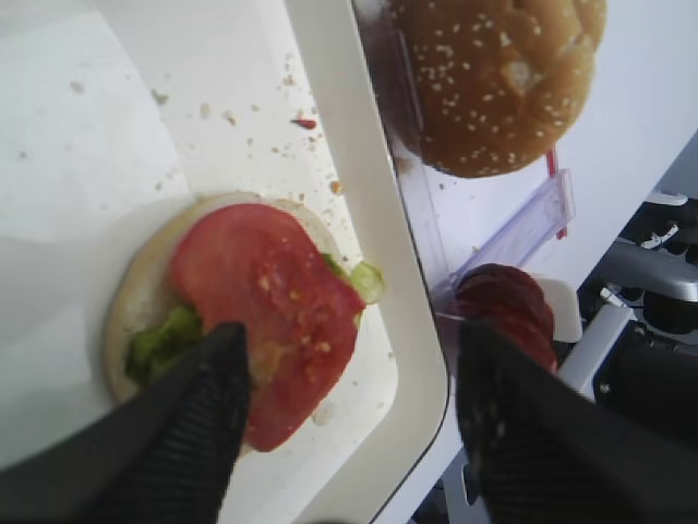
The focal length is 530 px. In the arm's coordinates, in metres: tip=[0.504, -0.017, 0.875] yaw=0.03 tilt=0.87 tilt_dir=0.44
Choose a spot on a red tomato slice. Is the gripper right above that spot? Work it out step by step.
Red tomato slice: at (263, 296)
Where the gripper would land: (222, 326)
Offset right in the image ≈ 0.013 m
Offset up in the image ≈ 0.008 m
Image right, in the arm's axes = (cos(yaw), sin(yaw)) = (cos(0.03), sin(0.03)) = (1.000, 0.030)
Image up, in the arm's axes = (-sin(yaw), cos(yaw)) = (-0.030, 1.000)
Move = offset right × image right + offset up × image up = 0.013 × (1.000, 0.030) + 0.008 × (-0.030, 1.000) = (0.013, 0.008) m
Target = tip + move = (0.504, -0.017) + (0.013, 0.008) = (0.517, -0.009) m
Length of the move = √(0.013² + 0.008²) = 0.015 m
Lined up (within 0.02 m)? 0.015 < 0.02, so yes
